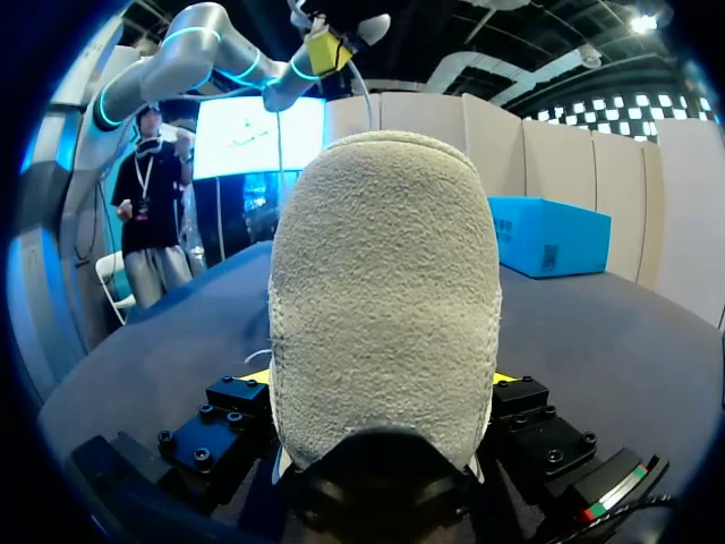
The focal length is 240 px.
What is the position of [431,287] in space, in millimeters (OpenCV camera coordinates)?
(13, 2, 58)

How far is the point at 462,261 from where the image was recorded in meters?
0.060

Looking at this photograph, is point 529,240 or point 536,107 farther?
point 536,107

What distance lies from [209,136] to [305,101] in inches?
31.33

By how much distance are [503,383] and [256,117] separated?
2001mm

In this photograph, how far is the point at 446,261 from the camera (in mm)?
59

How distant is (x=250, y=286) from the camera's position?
13.34 inches

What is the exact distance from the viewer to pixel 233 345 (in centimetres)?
18.2

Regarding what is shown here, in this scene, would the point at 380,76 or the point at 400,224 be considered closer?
the point at 400,224

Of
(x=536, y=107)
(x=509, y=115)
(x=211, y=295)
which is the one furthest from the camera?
(x=536, y=107)

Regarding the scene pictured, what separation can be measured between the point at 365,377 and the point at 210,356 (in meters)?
0.183

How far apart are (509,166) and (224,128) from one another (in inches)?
92.23

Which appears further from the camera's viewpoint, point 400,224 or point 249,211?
point 249,211

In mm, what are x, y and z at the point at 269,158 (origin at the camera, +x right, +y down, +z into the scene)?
(-819, -904, 1486)

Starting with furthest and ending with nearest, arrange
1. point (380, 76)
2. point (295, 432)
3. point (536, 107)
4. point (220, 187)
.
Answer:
point (380, 76), point (536, 107), point (220, 187), point (295, 432)

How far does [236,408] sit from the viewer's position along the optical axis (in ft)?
0.216

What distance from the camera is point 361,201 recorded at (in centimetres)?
5.7

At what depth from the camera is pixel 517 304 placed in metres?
0.263

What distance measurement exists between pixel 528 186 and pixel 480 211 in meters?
2.440

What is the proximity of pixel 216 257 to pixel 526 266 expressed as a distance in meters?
2.118

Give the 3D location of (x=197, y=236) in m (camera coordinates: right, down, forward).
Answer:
(-1.772, -0.419, 1.822)

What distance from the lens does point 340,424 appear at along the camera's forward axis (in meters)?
0.054

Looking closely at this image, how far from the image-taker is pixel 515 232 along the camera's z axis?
395mm
